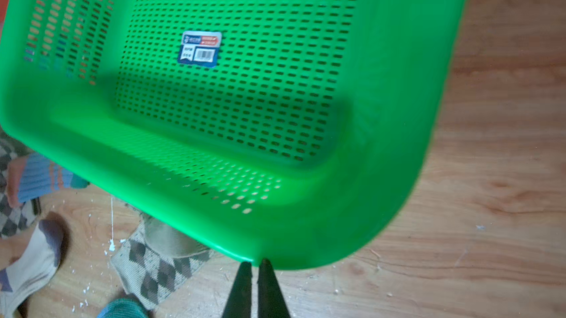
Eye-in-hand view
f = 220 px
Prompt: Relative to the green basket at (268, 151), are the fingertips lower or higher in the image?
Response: Lower.

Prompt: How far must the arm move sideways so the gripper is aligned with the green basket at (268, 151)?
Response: Right: 0.9 cm.

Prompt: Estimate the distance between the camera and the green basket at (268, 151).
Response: 20.2 cm.

